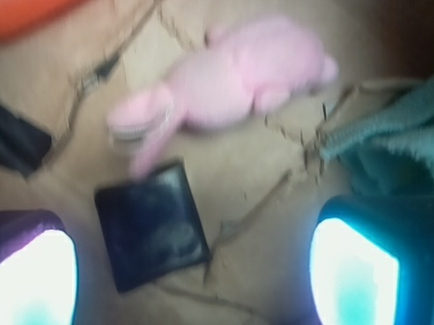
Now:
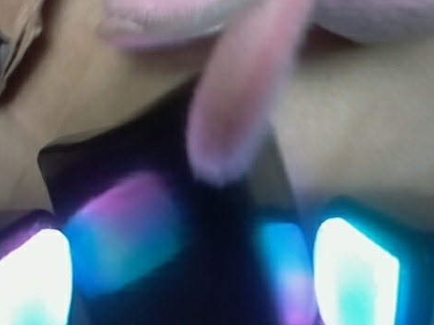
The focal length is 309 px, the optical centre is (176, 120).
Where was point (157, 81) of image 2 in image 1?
[128, 148]
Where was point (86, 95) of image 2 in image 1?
[93, 158]
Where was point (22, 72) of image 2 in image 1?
[59, 149]
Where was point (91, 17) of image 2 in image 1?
[93, 120]
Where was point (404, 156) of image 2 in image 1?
[246, 172]
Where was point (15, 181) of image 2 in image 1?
[58, 205]
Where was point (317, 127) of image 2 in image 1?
[204, 163]
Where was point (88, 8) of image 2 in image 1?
[91, 116]
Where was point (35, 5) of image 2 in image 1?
[66, 117]
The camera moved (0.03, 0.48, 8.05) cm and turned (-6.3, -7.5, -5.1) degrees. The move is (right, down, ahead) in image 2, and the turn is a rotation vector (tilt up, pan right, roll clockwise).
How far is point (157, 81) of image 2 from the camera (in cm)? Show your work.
Same point in image 1: (128, 148)
Lens distortion: small
Corrected for the turn = (128, 148) rotated by (6.3, 7.5, 5.1) degrees = (168, 111)
Parallax in y = 111 - 81 = 30 px
Pixels from centre = 111 - 120 = -9 px
Depth = (focal length · move down - pixels from centre · move ahead) / parallax = (309 · 0.48 - (-9) · 8.05) / 30 = (148.32 - (-72.45)) / 30 = 220.77 / 30 = 7.4 cm
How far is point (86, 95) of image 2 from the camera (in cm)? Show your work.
Same point in image 1: (93, 158)
Lens distortion: small
Corrected for the turn = (93, 158) rotated by (6.3, 7.5, 5.1) degrees = (134, 118)
Parallax in x = 134 - 86 = 48 px
Pixels from centre = 134 - 176 = -42 px
Depth = (focal length · move right - pixels from centre · move ahead) / parallax = (309 · 0.03 - (-42) · 8.05) / 48 = (9.27 - (-338.1)) / 48 = 347.37 / 48 = 7.2 cm
